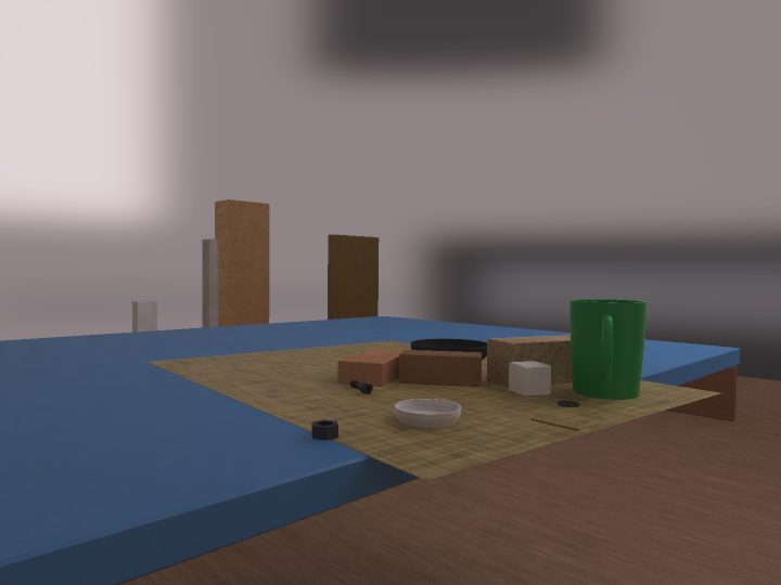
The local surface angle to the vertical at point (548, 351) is 0°.
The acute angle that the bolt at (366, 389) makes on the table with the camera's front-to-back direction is 35°.
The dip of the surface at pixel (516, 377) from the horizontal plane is 90°.
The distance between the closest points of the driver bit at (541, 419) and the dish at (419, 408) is 6cm.
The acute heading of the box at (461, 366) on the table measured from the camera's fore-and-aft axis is 80°.
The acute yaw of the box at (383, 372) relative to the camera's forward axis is 19°.
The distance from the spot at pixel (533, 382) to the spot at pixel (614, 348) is 9cm.
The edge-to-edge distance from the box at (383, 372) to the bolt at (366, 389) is 2cm.
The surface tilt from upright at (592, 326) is 2°.
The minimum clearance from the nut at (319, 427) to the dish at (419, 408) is 6cm.
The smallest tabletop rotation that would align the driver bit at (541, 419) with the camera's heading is 44°.
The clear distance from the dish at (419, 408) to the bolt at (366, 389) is 9cm.
